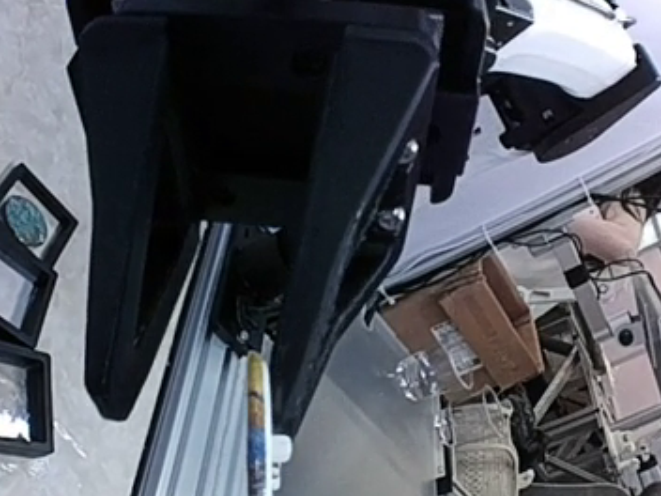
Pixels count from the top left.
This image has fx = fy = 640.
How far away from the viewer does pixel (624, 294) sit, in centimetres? The depth is 93.3 cm.
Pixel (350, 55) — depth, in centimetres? 13.2 cm from the camera.
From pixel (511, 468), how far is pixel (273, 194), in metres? roughly 1.499 m
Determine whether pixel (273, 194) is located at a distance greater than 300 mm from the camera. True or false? false
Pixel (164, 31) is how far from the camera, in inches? Around 5.3 in.
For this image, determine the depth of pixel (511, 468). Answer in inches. The camera is 58.7 in from pixel (511, 468).
